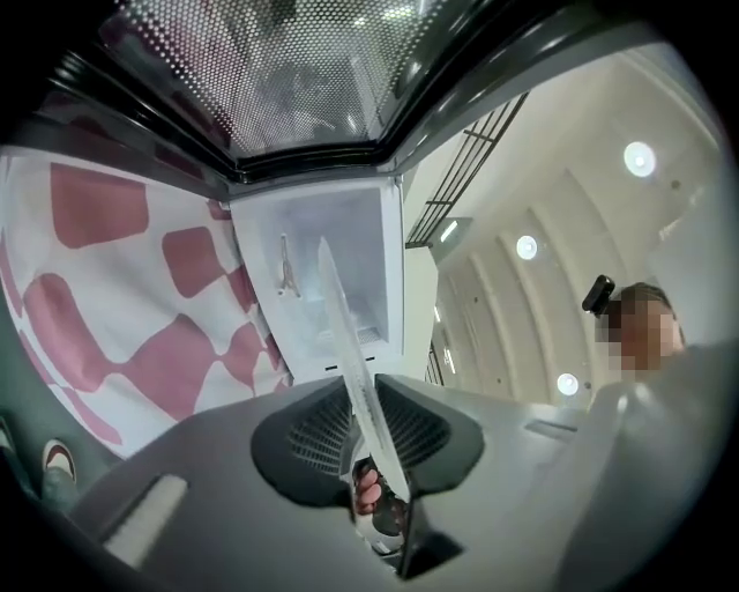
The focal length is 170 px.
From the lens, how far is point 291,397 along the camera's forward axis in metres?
0.075

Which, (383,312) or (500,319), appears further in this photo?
(500,319)

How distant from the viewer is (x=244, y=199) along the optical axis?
17.9 centimetres

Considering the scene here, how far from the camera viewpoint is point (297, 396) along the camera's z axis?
77 millimetres

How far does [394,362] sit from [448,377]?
5937 millimetres

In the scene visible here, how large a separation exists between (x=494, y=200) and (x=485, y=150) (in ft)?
3.717

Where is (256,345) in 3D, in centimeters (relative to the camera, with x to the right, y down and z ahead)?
(-16.9, 8.0, 23.9)

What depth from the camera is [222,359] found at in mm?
156

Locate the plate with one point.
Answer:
(344, 347)

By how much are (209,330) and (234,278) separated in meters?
0.089

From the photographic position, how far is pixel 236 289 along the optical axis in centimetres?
21.0

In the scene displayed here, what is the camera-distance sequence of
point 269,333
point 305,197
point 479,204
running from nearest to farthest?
point 305,197 < point 269,333 < point 479,204

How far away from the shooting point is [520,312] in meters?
3.361

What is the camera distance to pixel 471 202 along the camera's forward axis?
2.851m

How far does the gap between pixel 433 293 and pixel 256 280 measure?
3583 millimetres

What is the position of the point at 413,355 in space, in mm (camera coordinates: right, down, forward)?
(910, 1181, 3149)

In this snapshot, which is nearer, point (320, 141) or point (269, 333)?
point (320, 141)

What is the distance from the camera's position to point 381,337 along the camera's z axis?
1.146 feet
